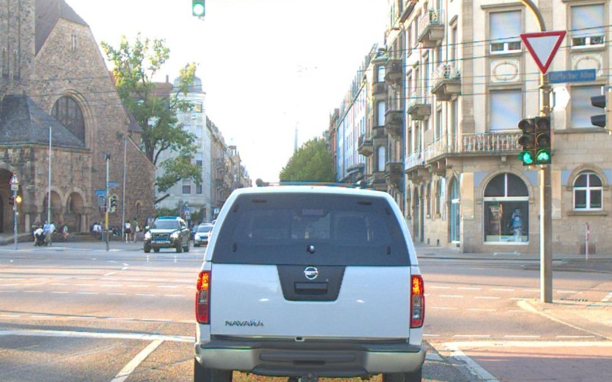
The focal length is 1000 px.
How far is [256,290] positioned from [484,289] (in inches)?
564

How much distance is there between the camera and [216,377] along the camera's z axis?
7.86 meters

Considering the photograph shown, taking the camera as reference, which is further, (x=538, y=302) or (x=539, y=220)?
(x=539, y=220)

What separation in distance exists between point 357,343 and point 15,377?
151 inches

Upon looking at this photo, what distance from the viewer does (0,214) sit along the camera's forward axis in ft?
259

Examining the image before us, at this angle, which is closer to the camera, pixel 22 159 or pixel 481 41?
pixel 481 41

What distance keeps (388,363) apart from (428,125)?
54.8 meters

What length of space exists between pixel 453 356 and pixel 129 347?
12.1 feet

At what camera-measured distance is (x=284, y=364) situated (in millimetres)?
7312

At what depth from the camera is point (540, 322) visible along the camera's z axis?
14.5 m

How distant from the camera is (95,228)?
258 feet

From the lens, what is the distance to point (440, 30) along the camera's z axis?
5562cm

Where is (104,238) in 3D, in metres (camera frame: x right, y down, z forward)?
(-15.53, 3.47, 77.71)

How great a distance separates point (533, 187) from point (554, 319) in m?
34.1

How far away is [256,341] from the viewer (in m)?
7.33

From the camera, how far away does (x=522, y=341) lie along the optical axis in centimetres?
1226

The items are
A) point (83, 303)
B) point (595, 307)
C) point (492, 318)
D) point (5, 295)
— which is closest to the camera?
point (492, 318)

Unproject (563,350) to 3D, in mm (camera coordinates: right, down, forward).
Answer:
(2946, 1732, 11359)

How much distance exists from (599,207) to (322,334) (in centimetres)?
4211

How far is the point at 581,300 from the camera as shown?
18029 millimetres

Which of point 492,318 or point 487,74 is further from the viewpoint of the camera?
point 487,74

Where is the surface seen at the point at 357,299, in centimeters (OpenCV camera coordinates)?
(37, 75, 728)

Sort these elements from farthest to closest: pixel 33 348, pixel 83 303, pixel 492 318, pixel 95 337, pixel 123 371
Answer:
1. pixel 83 303
2. pixel 492 318
3. pixel 95 337
4. pixel 33 348
5. pixel 123 371
